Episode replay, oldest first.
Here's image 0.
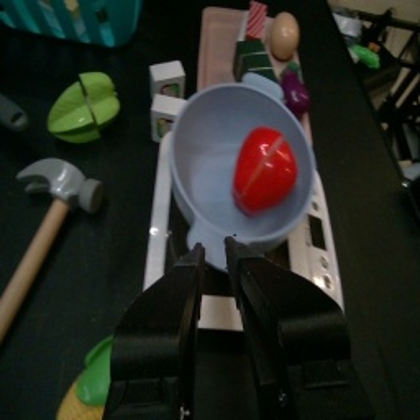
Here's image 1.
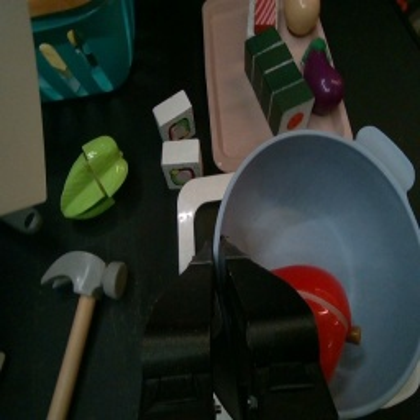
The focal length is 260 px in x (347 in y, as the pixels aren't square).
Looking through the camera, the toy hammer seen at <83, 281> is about twenty-three centimetres away.
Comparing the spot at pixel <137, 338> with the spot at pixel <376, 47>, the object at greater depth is the spot at pixel <376, 47>.
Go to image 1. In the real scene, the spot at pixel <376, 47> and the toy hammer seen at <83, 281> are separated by forty-one centimetres, point to point.
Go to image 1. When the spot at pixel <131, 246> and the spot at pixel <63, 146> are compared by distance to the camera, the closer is the spot at pixel <131, 246>.
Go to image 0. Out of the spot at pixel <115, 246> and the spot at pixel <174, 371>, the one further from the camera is the spot at pixel <115, 246>.
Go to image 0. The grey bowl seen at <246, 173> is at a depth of twenty-one centimetres.
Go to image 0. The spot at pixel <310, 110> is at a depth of thirty-eight centimetres.
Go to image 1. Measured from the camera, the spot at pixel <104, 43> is twenty-six centimetres away.
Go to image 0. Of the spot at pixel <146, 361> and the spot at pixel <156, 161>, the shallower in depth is the spot at pixel <146, 361>.
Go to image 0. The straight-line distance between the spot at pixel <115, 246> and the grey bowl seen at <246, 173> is fourteen centimetres.
